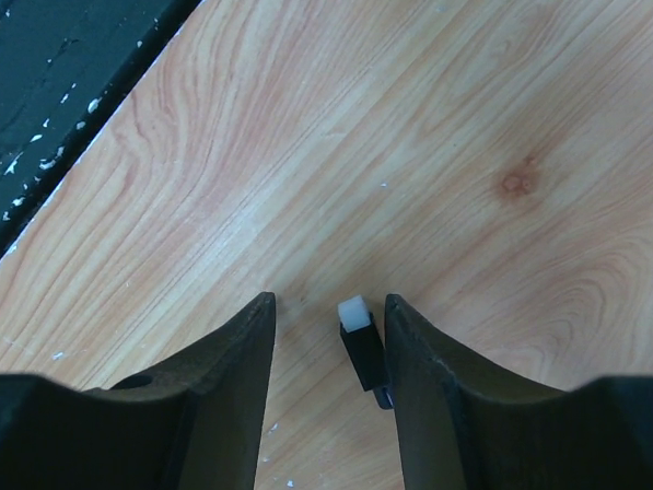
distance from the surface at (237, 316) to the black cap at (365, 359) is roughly 5 centimetres
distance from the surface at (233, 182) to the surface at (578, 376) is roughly 14 centimetres
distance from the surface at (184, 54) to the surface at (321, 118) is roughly 5 centimetres
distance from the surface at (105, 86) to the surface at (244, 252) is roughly 7 centimetres
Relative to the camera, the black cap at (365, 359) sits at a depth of 14 centimetres.
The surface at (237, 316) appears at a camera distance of 12 centimetres.
